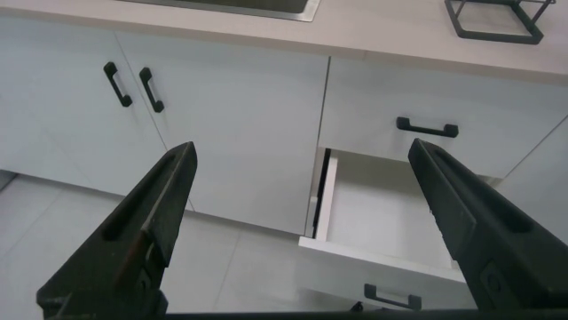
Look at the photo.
nearer of pixel (446, 102) and pixel (314, 152) = pixel (446, 102)
pixel (223, 100) depth from viewpoint (cm) = 57.8
nearer to lens (pixel (378, 219) / pixel (68, 246)) = pixel (378, 219)
estimated depth of pixel (540, 154) (cm) = 50.7
pixel (16, 13) camera range (cm) = 51.3
measured distance pixel (378, 219) to pixel (223, 100) (cm) = 46.0
estimated 3D distance, pixel (540, 154) to pixel (16, 13) (cm) = 95.6
